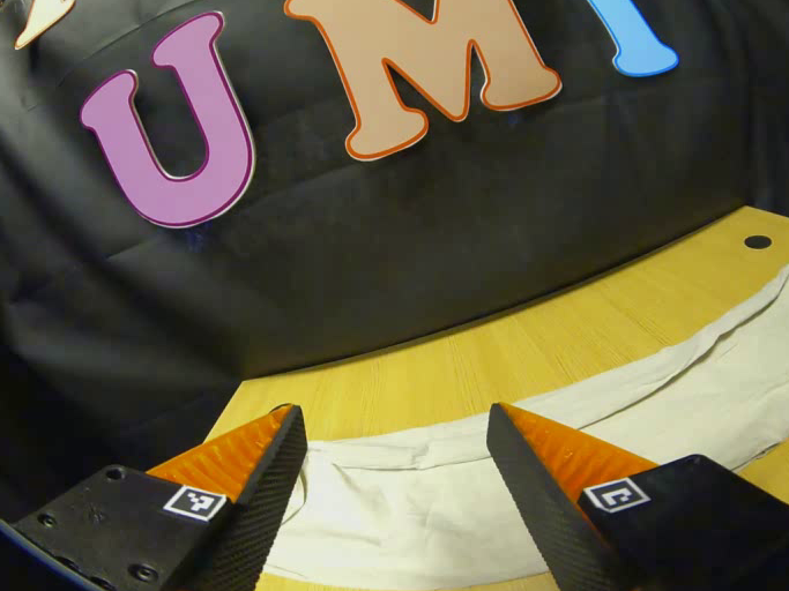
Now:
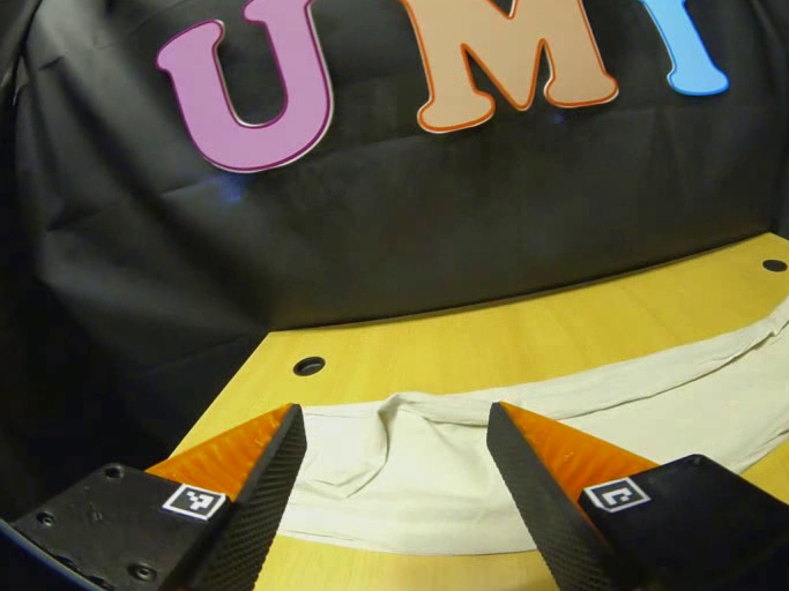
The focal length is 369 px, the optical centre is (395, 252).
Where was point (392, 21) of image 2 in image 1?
[306, 45]
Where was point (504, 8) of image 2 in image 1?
[425, 13]
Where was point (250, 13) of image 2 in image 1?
[158, 58]
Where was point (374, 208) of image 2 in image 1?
[319, 246]
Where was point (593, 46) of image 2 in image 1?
[527, 40]
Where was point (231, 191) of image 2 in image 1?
[173, 246]
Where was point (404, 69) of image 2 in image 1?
[326, 96]
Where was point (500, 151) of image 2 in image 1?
[442, 168]
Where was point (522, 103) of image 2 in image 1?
[458, 113]
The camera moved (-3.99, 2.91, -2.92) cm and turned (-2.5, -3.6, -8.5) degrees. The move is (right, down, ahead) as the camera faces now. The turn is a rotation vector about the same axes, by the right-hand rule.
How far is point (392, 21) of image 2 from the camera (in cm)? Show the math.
Same point in image 1: (306, 45)
Lens distortion: too large to triangulate
Depth ~ 41.8 cm
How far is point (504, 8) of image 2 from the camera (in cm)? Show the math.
Same point in image 1: (425, 13)
Lens distortion: too large to triangulate
Depth ~ 40.7 cm
